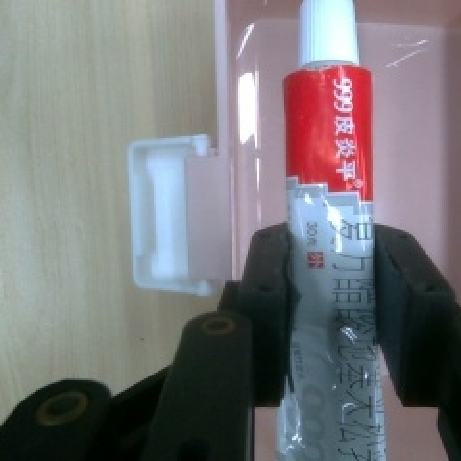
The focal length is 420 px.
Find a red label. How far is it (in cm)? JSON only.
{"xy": [327, 91], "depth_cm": 7.7}
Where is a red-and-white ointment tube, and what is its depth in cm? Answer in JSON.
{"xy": [329, 417], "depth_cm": 8.3}
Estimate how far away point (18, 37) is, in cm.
21.1
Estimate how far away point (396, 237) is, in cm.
8.7
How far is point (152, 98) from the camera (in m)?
0.224
